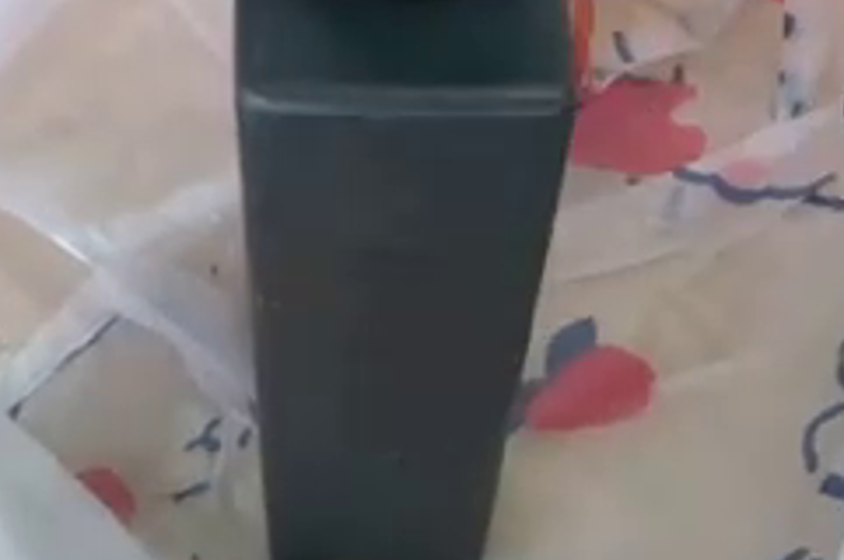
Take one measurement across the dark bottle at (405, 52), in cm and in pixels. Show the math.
True size ≈ 3.1 cm
Edges: (235, 50), (567, 55)
Size in pixels = sqrt((567 - 235)^2 + (55 - 50)^2) = 332 px
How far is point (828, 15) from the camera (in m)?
0.247
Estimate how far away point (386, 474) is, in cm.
14.9
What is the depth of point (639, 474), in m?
0.187
